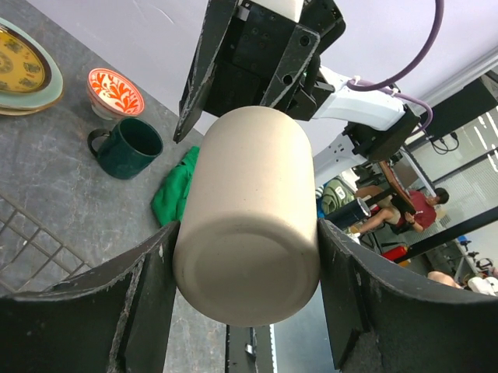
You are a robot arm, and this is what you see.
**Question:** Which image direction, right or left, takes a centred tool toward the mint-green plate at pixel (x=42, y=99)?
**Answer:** Left

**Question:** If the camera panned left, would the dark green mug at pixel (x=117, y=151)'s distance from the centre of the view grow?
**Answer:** No

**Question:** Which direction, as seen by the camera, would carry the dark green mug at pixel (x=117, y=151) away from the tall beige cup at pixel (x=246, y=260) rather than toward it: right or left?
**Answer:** Left

